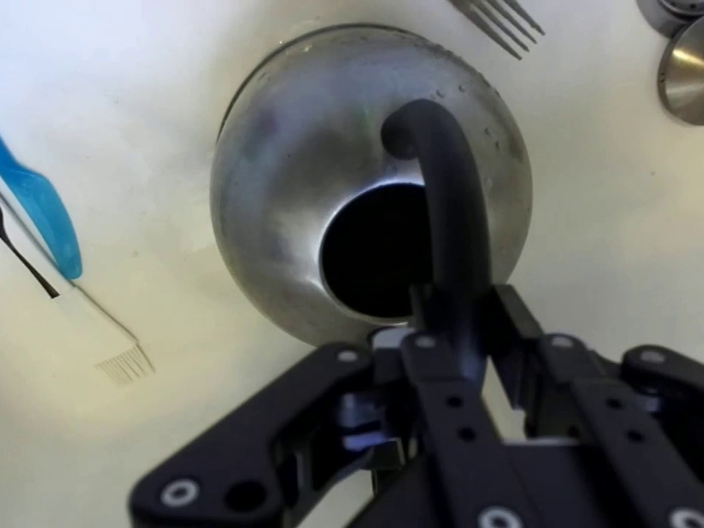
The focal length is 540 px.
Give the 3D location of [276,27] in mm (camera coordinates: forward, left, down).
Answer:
(322, 45, -141)

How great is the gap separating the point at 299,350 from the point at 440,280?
270 mm

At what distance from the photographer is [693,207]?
41.3 cm

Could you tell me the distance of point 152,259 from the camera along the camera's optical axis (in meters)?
0.37

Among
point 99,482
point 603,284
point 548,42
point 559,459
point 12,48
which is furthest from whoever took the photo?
point 603,284

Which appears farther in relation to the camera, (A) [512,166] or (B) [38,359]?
(B) [38,359]

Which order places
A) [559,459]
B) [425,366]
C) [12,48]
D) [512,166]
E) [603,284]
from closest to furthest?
1. [559,459]
2. [425,366]
3. [512,166]
4. [12,48]
5. [603,284]

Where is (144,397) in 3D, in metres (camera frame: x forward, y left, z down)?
(0.414, 0.159, 0.102)

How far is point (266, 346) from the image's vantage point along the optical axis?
16.29 inches

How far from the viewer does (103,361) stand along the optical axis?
0.40 metres

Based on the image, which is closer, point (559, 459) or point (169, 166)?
point (559, 459)

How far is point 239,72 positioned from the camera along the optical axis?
330 mm

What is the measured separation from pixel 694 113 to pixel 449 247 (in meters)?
0.32

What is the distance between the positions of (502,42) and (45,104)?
0.28 m

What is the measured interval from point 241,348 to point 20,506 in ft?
0.57

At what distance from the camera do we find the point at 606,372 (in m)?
0.12

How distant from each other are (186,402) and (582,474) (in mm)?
372

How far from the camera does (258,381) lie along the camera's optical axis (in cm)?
41.7

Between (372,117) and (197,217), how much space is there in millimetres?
163

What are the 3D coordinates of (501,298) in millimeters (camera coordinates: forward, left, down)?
(155, -43, 10)

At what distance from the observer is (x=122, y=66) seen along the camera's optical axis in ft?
1.04

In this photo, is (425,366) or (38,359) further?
(38,359)

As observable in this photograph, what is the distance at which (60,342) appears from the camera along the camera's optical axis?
38.7 cm
